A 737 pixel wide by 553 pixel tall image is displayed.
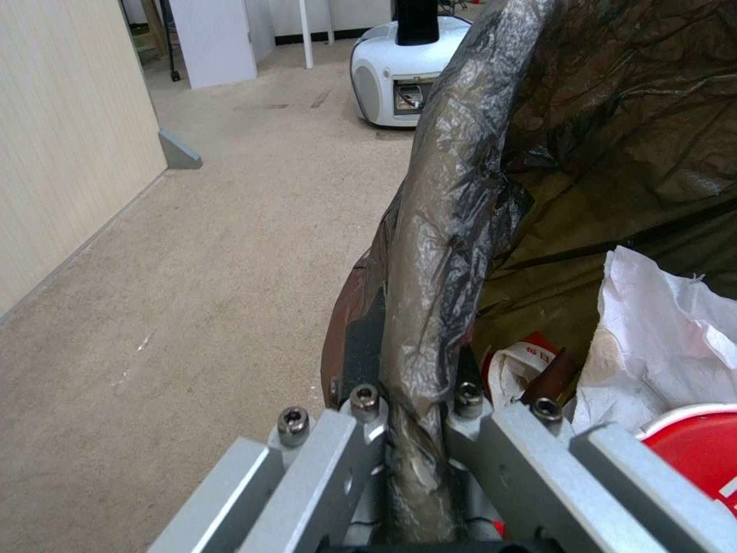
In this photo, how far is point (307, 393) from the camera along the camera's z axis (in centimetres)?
67.3

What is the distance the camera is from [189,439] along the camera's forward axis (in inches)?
24.75

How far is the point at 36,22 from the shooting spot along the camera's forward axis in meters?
0.859

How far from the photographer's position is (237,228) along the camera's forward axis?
103.7cm

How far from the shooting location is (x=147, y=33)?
247.5 centimetres

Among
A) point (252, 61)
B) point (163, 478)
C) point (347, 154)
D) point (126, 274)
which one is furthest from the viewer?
point (252, 61)

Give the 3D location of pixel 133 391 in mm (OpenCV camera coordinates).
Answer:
(-441, 155, 699)

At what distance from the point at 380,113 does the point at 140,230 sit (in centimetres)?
80.9

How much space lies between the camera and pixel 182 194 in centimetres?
119.3

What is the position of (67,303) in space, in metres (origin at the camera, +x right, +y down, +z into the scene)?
(-0.711, 0.040, 0.878)

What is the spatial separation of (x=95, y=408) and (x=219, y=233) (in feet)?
1.480

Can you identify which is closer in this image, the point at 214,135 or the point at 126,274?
the point at 126,274

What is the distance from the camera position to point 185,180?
49.71 inches

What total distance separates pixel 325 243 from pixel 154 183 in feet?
2.268

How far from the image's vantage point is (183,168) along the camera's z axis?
51.40 inches

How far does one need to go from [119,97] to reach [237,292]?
652mm

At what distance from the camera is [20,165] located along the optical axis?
827 mm

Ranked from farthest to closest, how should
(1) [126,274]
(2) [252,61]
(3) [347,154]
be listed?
(2) [252,61]
(3) [347,154]
(1) [126,274]

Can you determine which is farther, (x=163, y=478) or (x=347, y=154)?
(x=347, y=154)

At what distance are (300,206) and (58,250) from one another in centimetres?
59.8

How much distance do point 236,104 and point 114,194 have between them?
82.4 centimetres

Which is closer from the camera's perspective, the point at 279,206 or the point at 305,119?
the point at 279,206

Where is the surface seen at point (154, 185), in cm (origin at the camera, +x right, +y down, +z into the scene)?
(-71.9, -24.2, 125.5)
